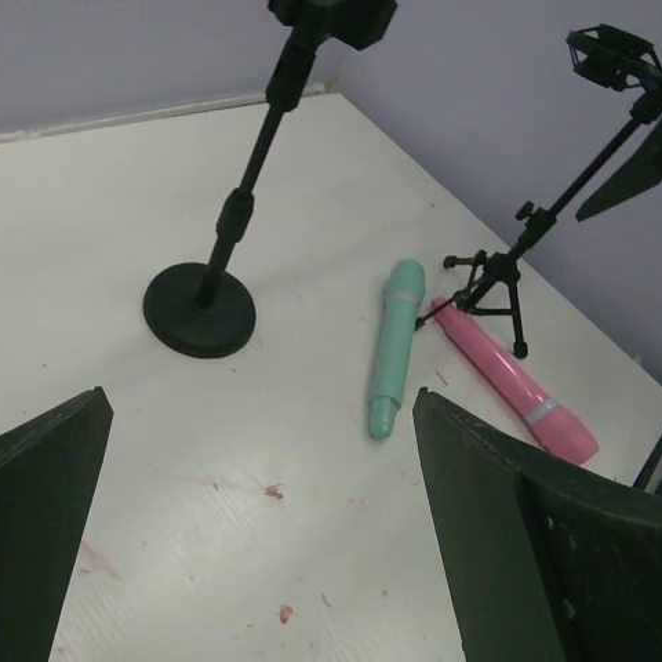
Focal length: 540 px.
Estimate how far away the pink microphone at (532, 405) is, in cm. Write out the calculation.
True size ≈ 21.7 cm
Endpoints: (440, 313), (587, 460)
Size in the image = √((587 - 440)² + (460 - 313)²) = 208 px
Depth = focal length × true size / size in the image = 540 × 21.7 / 208 = 56.3 cm
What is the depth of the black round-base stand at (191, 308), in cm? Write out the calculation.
True size ≈ 10.6 cm
Endpoints: (147, 293), (253, 329)
Size in the image = √((253 - 147)² + (329 - 293)²) = 112 px
Depth = focal length × true size / size in the image = 540 × 10.6 / 112 = 51.1 cm
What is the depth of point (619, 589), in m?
0.060
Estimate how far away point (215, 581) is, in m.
0.390
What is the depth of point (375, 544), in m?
0.450
